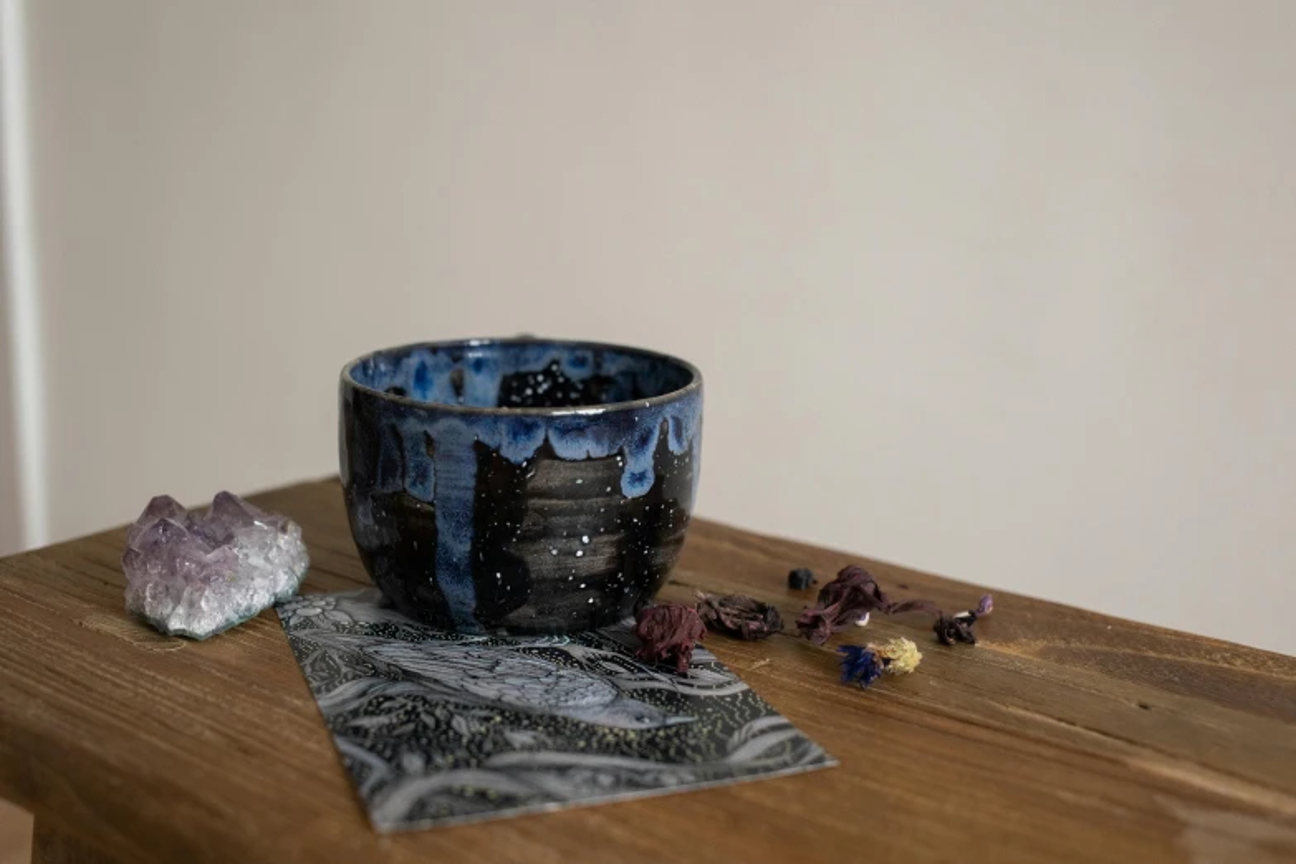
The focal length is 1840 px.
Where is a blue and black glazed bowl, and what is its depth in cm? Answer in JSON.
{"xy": [518, 479], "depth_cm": 49.5}
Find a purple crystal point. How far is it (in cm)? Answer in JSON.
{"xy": [209, 565], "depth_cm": 51.7}
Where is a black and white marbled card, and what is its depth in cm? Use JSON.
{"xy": [522, 719], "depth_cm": 47.1}
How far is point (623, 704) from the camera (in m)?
0.48
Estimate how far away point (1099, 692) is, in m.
0.51
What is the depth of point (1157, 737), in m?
0.48
